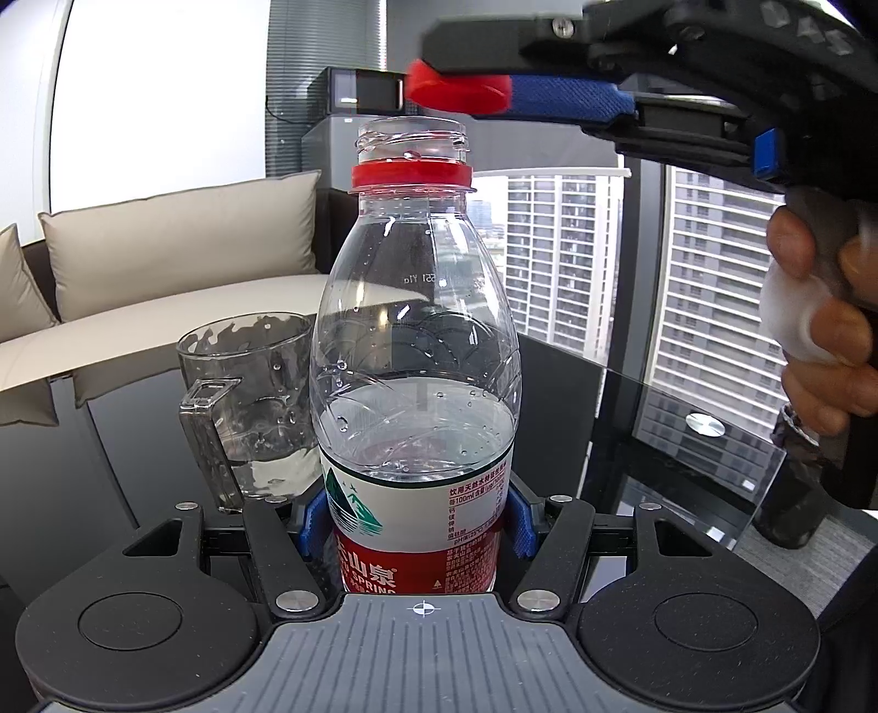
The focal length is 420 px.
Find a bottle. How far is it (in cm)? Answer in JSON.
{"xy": [416, 367], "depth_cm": 10.1}
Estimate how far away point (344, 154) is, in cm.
156.3
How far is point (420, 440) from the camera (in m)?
0.102
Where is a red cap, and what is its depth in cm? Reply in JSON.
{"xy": [446, 92], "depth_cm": 10.6}
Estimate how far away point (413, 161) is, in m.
0.097
